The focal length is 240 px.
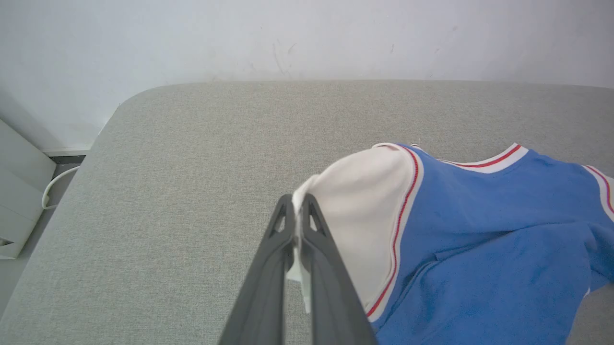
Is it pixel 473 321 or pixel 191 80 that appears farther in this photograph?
pixel 191 80

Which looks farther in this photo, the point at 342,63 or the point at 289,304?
the point at 342,63

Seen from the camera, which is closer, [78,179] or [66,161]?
[78,179]

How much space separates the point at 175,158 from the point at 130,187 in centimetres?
6.5

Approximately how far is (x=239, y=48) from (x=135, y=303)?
0.512m

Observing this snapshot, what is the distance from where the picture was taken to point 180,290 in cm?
22.6

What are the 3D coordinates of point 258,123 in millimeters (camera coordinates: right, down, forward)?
(-71, -66, 362)

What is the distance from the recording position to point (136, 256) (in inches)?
9.73

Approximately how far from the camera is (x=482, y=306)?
0.199 metres

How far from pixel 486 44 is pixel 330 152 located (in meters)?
0.522

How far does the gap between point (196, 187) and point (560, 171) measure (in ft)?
1.496

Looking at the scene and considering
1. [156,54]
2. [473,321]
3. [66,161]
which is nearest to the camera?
[473,321]

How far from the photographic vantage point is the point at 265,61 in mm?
565

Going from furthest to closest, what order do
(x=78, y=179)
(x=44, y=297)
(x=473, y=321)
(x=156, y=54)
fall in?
(x=156, y=54), (x=78, y=179), (x=44, y=297), (x=473, y=321)

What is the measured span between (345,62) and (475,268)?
0.502 m

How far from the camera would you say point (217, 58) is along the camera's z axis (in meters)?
0.554

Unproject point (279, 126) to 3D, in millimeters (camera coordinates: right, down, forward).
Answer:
(-39, -61, 357)

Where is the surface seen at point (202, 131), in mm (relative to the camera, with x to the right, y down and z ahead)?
(-155, -54, 357)

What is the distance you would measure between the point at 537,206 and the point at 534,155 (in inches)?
3.45

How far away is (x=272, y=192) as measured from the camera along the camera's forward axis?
0.282 meters

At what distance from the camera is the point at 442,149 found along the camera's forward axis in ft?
1.066

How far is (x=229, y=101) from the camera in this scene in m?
0.405

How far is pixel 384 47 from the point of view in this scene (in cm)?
54.1
